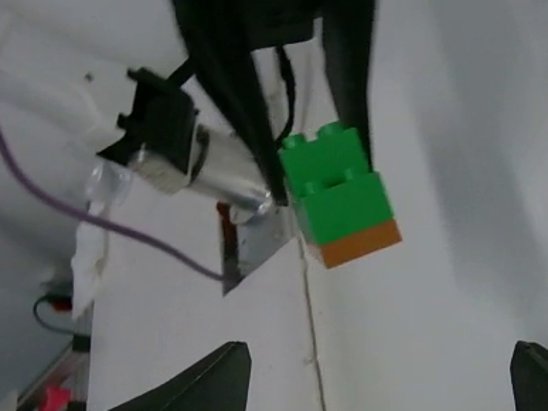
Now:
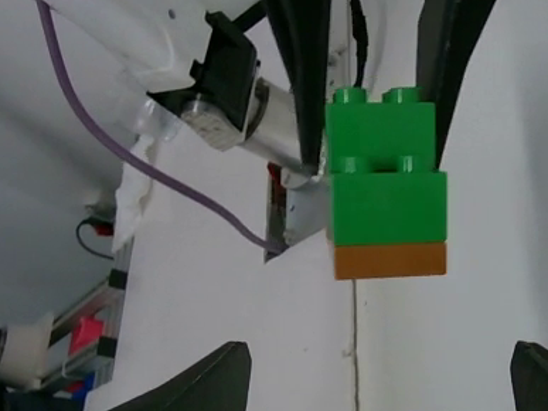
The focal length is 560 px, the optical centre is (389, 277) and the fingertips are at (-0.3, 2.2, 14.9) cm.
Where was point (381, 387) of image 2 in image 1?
[343, 385]
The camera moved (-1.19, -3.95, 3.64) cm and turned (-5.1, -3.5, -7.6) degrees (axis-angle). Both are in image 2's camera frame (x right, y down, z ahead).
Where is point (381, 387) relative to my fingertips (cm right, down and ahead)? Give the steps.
In image 1: (343, 385)
Lens distortion: small
Without the rotation = (343, 385) rotated by (5.1, 3.5, 7.6) degrees = (367, 329)
Parallax in y = 329 - 387 = -58 px
Pixels from centre = 329 - 277 = 52 px
Depth = (focal length × move down - pixels from centre × move ahead) / parallax = (560 × (-3.95) - 52 × 3.64) / (-58) = (-2212 - 189.28) / (-58) = -2401.28 / (-58) = 41.4 cm
Right of the camera = (x - centre x) × depth / focal length = (381 - 389) × 41.4 / 560 = -0.6 cm
Down from the camera = (y - centre y) × depth / focal length = (387 - 277) × 41.4 / 560 = 8.1 cm
From the fingertips = (right, down, depth) - fingertips = (-0.6, 8.1, 41.4) - (-0.3, 2.2, 14.9) = (-0.3, 5.9, 26.5) cm
Between the fingers? no
